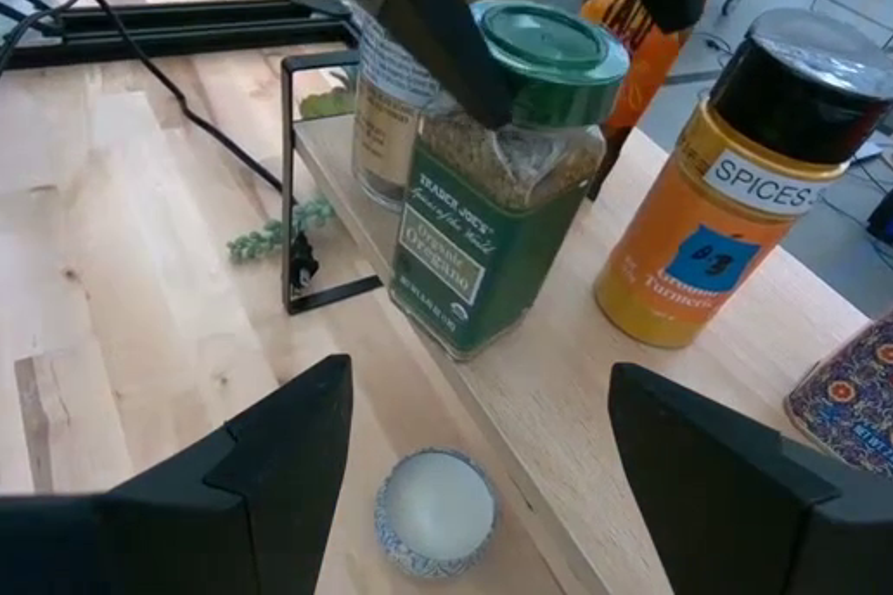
[request] how far are the fingertips from the black lid seen at (812, 83)?
[A] 521 millimeters
[B] 249 millimeters
[C] 1089 millimeters
[D] 119 millimeters
[reply] D
[request] how far are the fingertips from the green lid seen at (565, 59)?
[A] 151 millimeters
[B] 78 millimeters
[reply] B
[request] how far are the fingertips from the small patterned bowl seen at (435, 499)?
[A] 94 millimeters
[B] 22 millimeters
[C] 194 millimeters
[D] 45 millimeters
[reply] C
